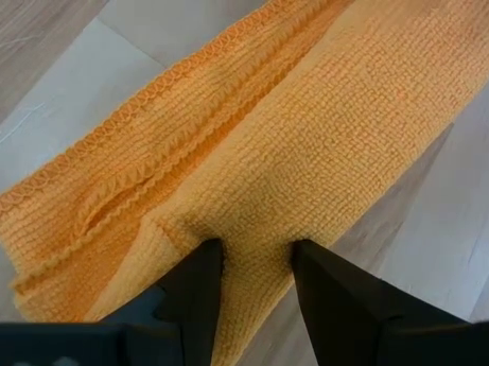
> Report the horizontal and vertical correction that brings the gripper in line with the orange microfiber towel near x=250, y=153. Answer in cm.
Left by 0.1 centimetres; up by 3.2 centimetres
